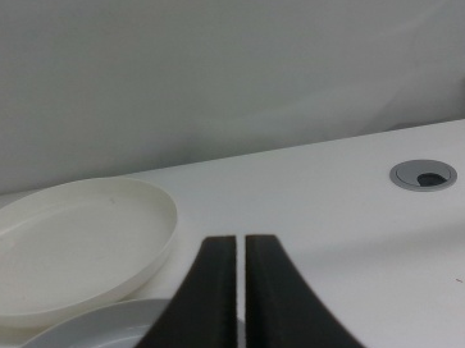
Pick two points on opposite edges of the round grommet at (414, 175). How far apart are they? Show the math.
Real size ≈ 5.6 cm
Opposite edges: (390, 175), (456, 175)
Apparent size = 456 - 390 = 66 px
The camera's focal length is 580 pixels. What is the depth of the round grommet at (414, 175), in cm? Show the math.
Depth = focal length × real size / apparent size = 580 × 5.6 / 66 = 49.2 cm
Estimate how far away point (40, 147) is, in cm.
59.3
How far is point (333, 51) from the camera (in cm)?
60.6
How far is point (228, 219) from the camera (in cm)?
48.8
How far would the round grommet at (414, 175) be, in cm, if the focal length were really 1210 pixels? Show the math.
Depth = focal length × real size / apparent size = 1210 × 5.6 / 66 = 102.7 cm
